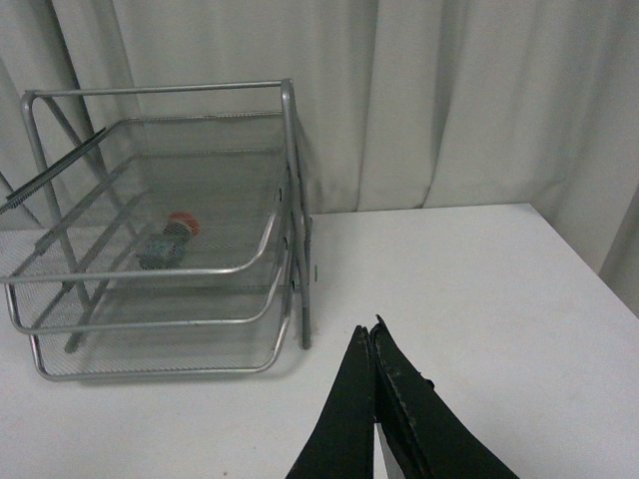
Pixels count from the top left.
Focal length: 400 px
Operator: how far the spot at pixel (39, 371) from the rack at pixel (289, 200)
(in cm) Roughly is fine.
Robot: 30 centimeters
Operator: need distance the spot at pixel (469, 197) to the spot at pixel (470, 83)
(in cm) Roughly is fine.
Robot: 20 centimeters
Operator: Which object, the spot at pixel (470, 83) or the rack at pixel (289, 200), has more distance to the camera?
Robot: the spot at pixel (470, 83)
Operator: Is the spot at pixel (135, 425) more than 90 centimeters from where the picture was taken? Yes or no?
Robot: no
